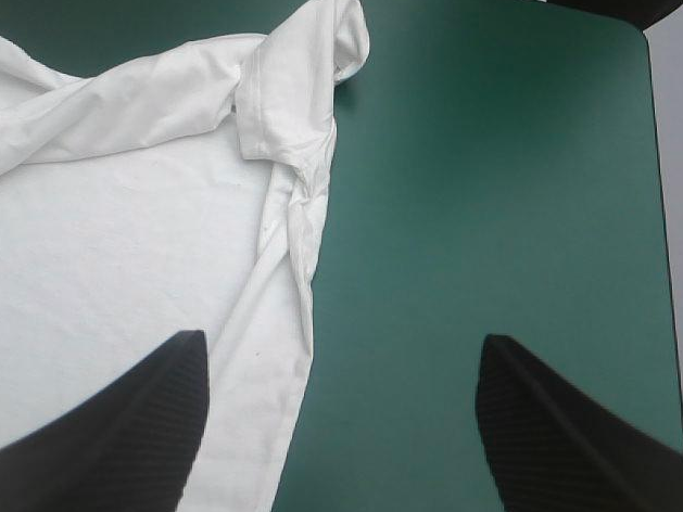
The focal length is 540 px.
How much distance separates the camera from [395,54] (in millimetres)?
547

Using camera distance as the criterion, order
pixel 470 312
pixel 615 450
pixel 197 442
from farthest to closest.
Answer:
pixel 470 312 → pixel 197 442 → pixel 615 450

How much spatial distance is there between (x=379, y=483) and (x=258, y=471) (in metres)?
0.084

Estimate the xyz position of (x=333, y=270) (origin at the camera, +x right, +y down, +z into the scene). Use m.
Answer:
(-0.006, 0.012, 0.445)

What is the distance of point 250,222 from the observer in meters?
0.452

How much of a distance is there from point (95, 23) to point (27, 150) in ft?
0.545

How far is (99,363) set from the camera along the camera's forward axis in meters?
0.389

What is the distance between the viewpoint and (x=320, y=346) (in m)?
0.419

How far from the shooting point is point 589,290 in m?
0.466

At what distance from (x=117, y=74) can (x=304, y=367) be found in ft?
0.913

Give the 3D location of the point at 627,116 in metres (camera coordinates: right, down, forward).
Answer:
(0.292, -0.143, 0.550)

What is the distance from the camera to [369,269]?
449 mm

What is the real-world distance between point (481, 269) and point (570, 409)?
0.382 metres

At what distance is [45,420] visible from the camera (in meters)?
0.374

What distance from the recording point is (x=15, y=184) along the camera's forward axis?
435mm

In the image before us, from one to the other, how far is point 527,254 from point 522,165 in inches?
3.67

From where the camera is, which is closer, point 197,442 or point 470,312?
point 197,442

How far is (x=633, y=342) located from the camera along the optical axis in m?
0.452

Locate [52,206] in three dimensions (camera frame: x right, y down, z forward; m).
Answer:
(-0.232, -0.040, 0.432)

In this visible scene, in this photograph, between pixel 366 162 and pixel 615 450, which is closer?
pixel 615 450

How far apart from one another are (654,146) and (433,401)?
0.350 m

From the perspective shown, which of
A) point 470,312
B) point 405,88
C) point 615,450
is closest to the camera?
point 615,450
